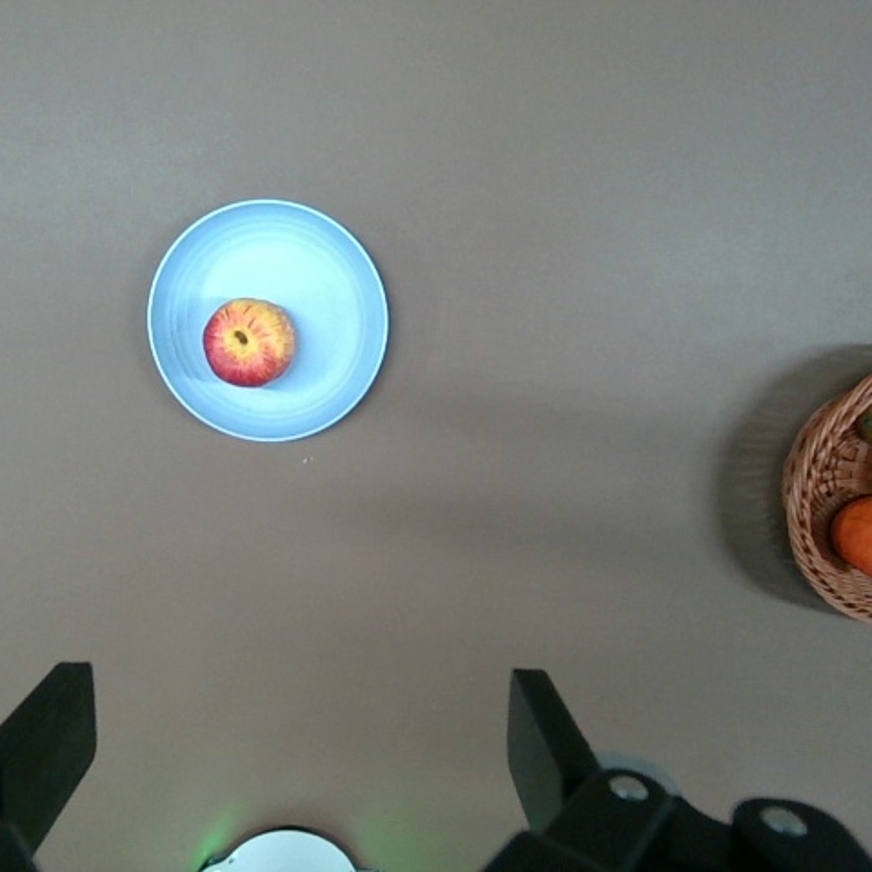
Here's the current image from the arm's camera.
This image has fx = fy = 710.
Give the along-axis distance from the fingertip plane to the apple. 39.6 cm
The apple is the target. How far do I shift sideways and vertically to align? 6.5 cm to the left / 10.8 cm up
